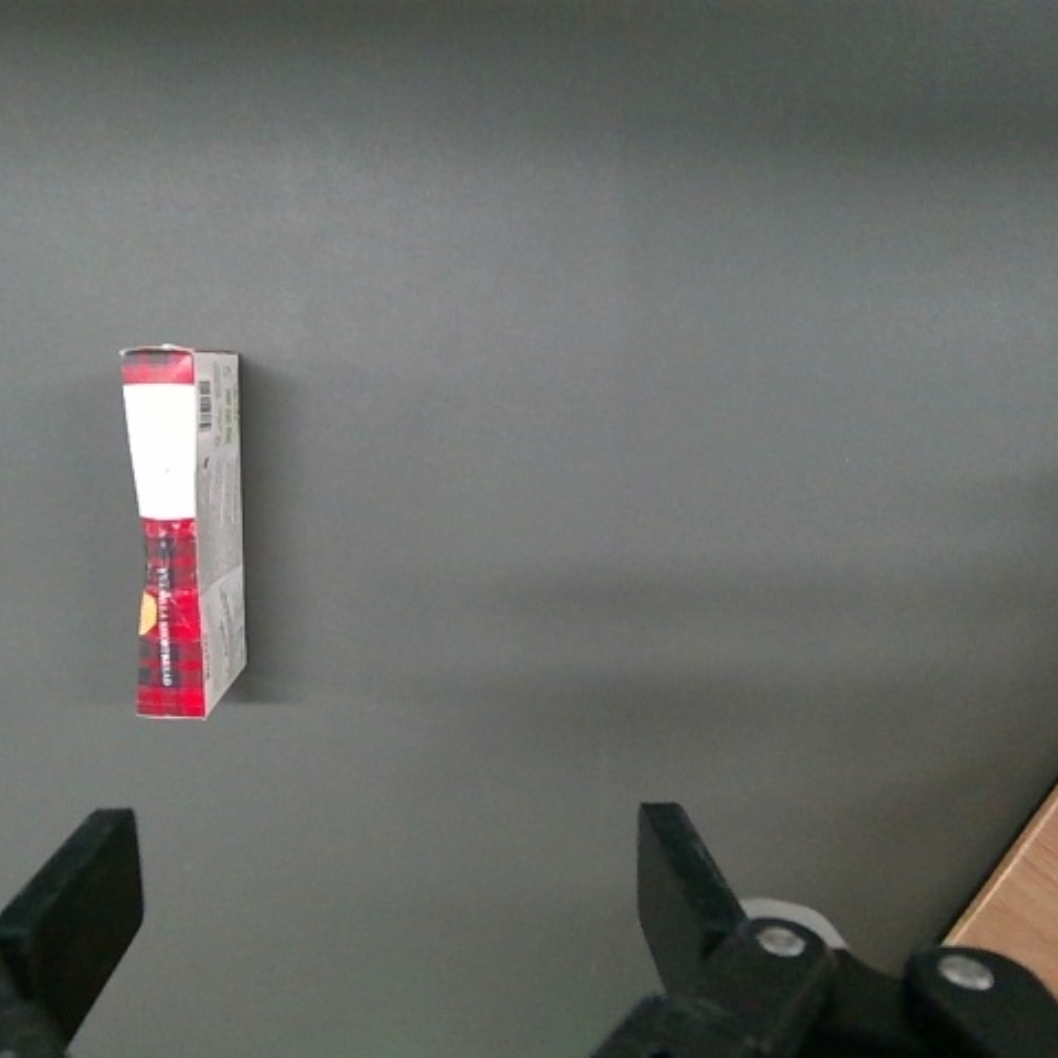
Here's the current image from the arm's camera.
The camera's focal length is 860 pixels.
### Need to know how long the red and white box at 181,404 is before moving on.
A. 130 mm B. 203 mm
B

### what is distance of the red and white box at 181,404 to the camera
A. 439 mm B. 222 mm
A

